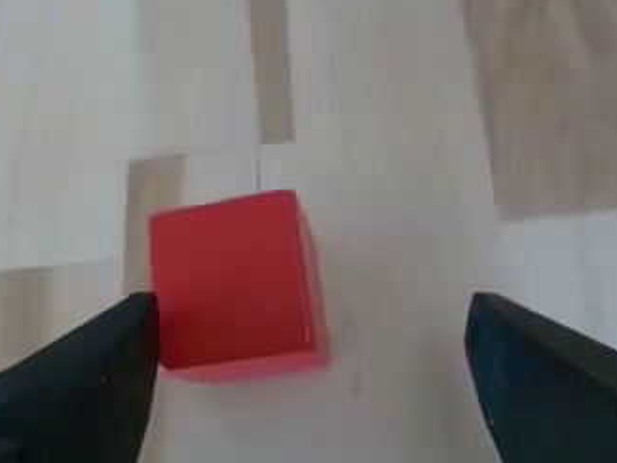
As far as I can tell, the spot at pixel 361,353 is 5.2 inches from the camera.
The depth of the red cube seen at 236,283 is 4.3 inches.
Measured from the camera, the spot at pixel 610,173 is 5.3 inches away.
